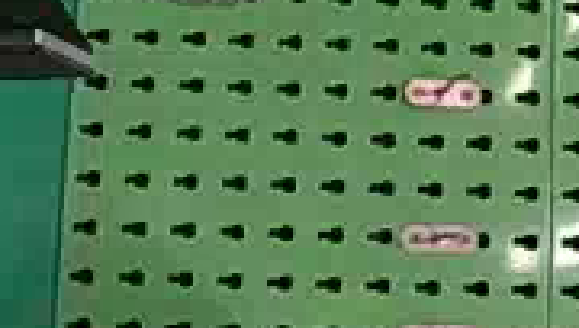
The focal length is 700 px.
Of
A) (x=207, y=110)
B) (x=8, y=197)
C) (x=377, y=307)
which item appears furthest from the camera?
(x=207, y=110)

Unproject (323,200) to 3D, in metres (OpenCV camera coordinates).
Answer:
(0.036, 0.038, 0.707)

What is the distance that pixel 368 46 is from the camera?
2.390 feet

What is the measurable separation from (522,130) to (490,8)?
14.5cm

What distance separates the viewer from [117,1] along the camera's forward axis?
30.19 inches

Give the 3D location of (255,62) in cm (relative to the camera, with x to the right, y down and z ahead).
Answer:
(-3.2, -10.3, 73.9)

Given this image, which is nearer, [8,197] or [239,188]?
[8,197]

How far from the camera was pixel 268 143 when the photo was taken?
0.722 m

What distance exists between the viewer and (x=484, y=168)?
0.694 meters

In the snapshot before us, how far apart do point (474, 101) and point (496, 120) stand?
1.21 inches

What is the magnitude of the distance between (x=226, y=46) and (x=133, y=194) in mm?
179

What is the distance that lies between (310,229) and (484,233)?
18.2cm

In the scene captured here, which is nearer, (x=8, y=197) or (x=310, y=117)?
(x=8, y=197)

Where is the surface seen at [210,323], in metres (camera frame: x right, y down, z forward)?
(-0.077, 0.160, 0.699)

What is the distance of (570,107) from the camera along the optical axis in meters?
0.692

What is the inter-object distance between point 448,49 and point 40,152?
1.355ft

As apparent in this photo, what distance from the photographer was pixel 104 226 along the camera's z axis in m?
0.726

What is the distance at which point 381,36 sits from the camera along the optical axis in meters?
0.728

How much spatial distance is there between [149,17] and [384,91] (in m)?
0.255

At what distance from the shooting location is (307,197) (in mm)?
709

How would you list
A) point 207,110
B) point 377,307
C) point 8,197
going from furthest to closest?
1. point 207,110
2. point 377,307
3. point 8,197

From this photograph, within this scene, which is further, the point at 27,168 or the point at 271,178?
the point at 271,178

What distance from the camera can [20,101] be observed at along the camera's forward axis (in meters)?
0.662
